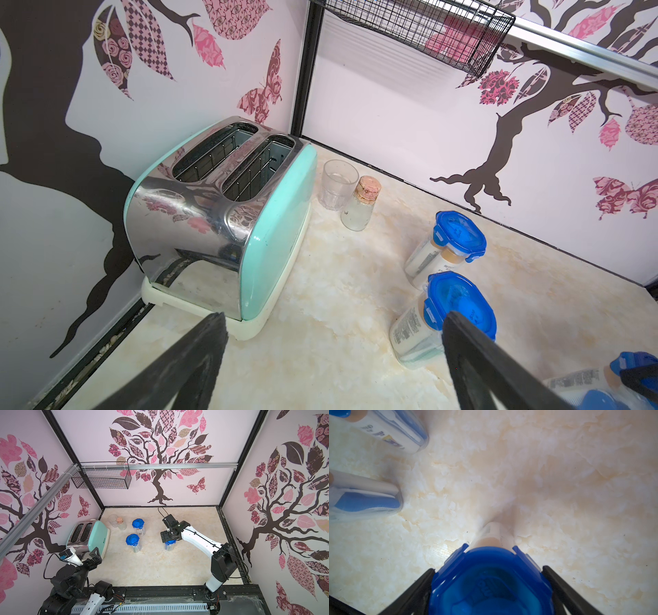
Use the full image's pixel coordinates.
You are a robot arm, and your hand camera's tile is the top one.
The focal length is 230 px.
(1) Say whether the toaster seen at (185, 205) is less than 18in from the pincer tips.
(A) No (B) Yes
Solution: B
